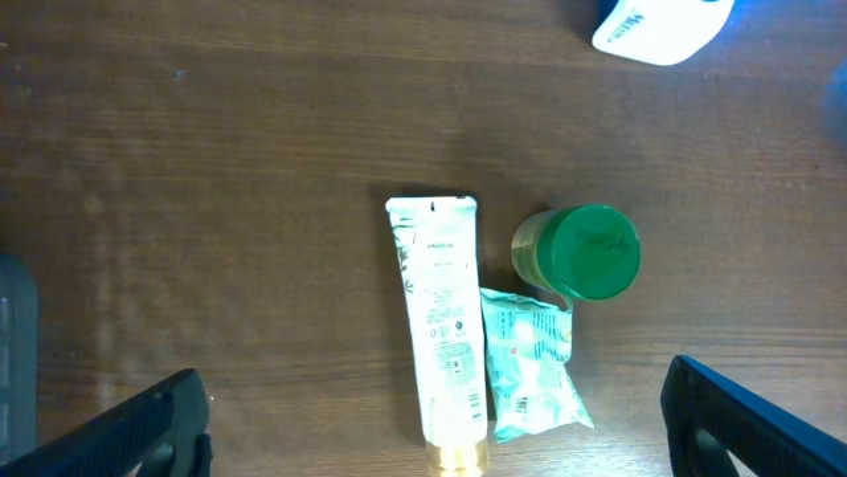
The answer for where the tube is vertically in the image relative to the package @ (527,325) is up.
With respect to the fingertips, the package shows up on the right side of the frame.
